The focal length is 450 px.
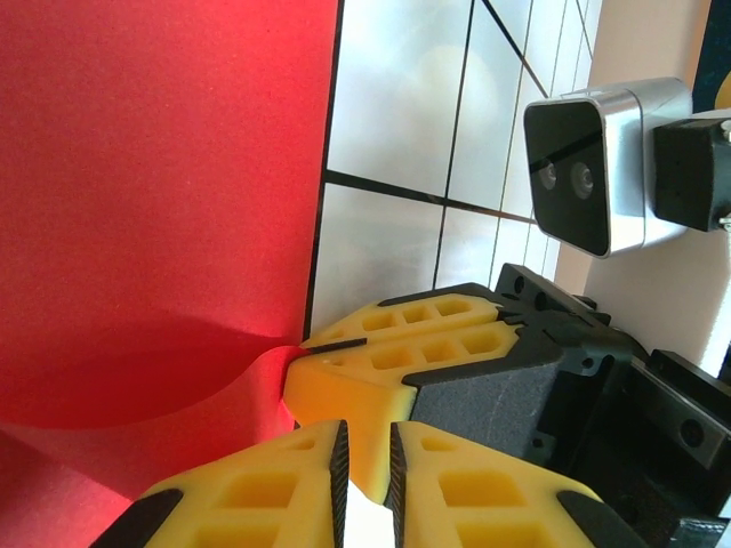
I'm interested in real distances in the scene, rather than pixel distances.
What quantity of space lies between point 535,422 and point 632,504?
0.03m

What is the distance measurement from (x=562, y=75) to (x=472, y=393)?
0.39m

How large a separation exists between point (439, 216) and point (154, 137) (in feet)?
0.49

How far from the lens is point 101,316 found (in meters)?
0.09

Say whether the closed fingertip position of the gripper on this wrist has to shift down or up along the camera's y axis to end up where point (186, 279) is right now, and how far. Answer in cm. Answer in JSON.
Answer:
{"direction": "up", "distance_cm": 3.4}

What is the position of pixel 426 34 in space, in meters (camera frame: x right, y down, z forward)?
(0.025, -0.095, 0.175)

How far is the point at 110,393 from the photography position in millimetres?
89

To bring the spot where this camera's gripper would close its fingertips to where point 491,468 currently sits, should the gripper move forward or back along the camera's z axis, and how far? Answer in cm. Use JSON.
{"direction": "back", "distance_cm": 2.4}

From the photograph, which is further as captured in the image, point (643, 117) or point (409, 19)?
point (409, 19)

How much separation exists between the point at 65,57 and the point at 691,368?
0.484 ft

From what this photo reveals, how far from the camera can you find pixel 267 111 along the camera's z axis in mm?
113

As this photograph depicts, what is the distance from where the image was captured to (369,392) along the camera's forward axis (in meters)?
0.11

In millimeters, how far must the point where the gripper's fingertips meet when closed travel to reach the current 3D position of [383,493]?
28

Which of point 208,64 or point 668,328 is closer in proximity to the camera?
point 208,64

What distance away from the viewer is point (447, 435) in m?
0.08

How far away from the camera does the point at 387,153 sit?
166 millimetres

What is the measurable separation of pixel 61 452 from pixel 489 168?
0.816 ft

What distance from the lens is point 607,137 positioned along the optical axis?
0.10m

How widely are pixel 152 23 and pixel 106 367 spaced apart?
6.7 cm

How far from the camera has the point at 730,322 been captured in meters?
0.11

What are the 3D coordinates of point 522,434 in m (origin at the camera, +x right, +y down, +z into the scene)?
(0.039, 0.039, 0.112)

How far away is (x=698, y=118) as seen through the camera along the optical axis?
0.10 meters

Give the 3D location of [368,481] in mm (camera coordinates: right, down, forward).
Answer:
(1, 51, 112)

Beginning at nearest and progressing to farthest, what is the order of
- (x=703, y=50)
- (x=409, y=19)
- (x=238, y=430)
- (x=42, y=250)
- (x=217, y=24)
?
(x=42, y=250) < (x=217, y=24) < (x=238, y=430) < (x=409, y=19) < (x=703, y=50)

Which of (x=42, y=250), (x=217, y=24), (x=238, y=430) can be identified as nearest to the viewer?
(x=42, y=250)

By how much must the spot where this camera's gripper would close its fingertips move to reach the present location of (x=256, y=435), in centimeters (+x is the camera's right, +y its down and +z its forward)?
(-3.1, 0.9, 3.0)

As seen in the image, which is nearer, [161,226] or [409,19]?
[161,226]
